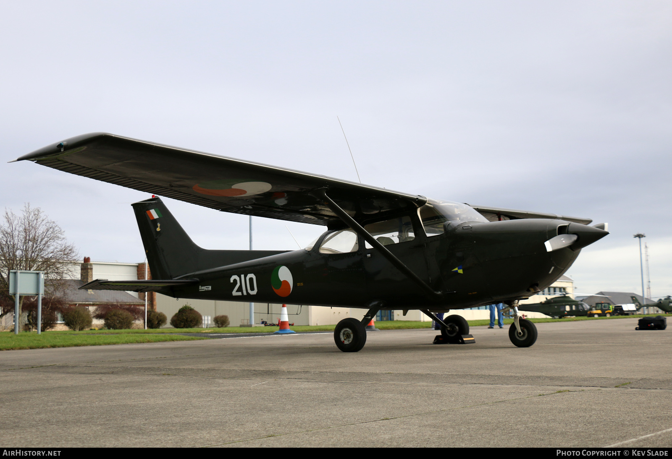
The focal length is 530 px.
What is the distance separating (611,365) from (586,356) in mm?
1142

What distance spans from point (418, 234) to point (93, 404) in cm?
619

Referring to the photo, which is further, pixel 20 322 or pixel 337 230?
pixel 20 322

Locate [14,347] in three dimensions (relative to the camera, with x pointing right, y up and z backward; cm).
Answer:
(-756, -277, -1249)

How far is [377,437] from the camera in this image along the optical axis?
2.64m

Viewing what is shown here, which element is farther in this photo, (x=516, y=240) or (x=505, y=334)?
(x=505, y=334)

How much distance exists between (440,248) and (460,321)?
2.59m

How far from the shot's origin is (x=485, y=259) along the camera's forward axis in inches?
328

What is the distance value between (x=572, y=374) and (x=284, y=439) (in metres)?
3.53

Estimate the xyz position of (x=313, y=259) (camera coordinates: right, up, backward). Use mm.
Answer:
(-434, -572, -10242)

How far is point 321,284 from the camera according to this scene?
33.2ft

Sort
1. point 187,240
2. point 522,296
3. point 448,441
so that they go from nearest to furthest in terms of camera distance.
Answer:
point 448,441 < point 522,296 < point 187,240

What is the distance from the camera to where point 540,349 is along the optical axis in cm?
839

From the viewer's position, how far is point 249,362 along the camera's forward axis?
746 cm

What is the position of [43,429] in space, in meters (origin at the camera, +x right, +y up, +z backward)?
(-1.65, -1.13, -3.00)

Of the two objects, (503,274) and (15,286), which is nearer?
(503,274)

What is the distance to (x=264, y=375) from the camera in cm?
580

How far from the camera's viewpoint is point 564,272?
8.28 meters

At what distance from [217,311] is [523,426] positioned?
5367cm

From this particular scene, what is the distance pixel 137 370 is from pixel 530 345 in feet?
20.4

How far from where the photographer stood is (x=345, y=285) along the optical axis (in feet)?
32.1

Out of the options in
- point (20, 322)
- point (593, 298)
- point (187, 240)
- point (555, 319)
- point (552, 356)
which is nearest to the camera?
point (552, 356)

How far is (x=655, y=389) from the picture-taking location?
4008 mm
